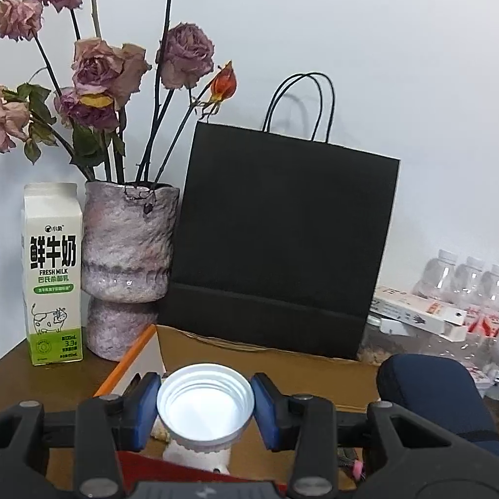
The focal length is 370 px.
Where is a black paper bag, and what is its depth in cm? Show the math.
Location: (277, 240)
Edges: (256, 345), (300, 138)
Size in the image = sqrt((300 - 256)^2 + (345 - 138)^2) = 212 px
True size: about 25.8 cm
Distance = focal length * true size / size in the image = 370 * 25.8 / 212 = 45.0 cm
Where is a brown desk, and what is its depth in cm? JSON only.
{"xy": [23, 381], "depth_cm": 40.1}
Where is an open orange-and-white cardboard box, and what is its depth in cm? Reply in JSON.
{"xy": [131, 362], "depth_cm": 36.8}
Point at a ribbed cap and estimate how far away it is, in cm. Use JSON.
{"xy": [205, 401], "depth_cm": 13.0}
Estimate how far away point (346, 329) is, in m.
0.43
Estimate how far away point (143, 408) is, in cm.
10.9
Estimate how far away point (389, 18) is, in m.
0.40
